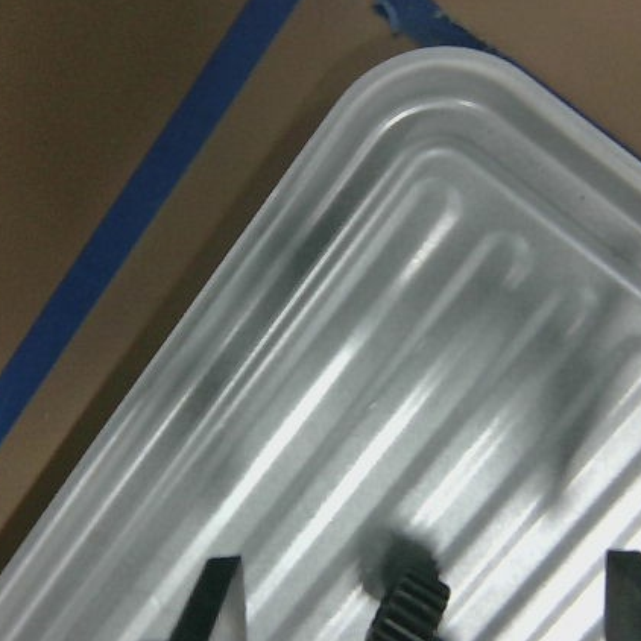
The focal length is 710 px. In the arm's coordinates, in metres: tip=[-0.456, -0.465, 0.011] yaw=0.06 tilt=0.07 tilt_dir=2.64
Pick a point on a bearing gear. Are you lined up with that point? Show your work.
Bearing gear: pixel (407, 617)
Going straight down, the gripper lands at: (420, 563)
Gap right in the image ≈ -0.004 m
Gap up in the image ≈ -0.009 m
Image right, in the arm's axes = (cos(yaw), sin(yaw)) = (cos(0.06), sin(0.06)) = (0.998, 0.060)
Image up, in the arm's axes = (-sin(yaw), cos(yaw)) = (-0.060, 0.998)
Move = gap right × image right + gap up × image up = -0.004 × (0.998, 0.060) + (-0.009) × (-0.060, 0.998) = (-0.003, -0.009) m
Goal = tip + move = (-0.456, -0.465) + (-0.003, -0.009) = (-0.459, -0.474) m
Length of the move = √((-0.003)² + (-0.009)²) = 0.009 m
Lined up (within 0.02 m)? 0.009 < 0.02, so yes
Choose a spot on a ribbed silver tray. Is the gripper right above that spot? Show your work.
Ribbed silver tray: pixel (459, 263)
Going straight down, the gripper lands at: (420, 563)
Gap right in the image ≈ 0.010 m
Gap up in the image ≈ 0.072 m
Image right, in the arm's axes = (cos(yaw), sin(yaw)) = (cos(0.06), sin(0.06)) = (0.998, 0.060)
Image up, in the arm's axes = (-sin(yaw), cos(yaw)) = (-0.060, 0.998)
Move = gap right × image right + gap up × image up = 0.010 × (0.998, 0.060) + 0.072 × (-0.060, 0.998) = (0.006, 0.072) m
Goal = tip + move = (-0.456, -0.465) + (0.006, 0.072) = (-0.450, -0.393) m
Length of the move = √(0.006² + 0.072²) = 0.072 m
Lined up (within 0.02 m)? 0.072 ≥ 0.02, so no
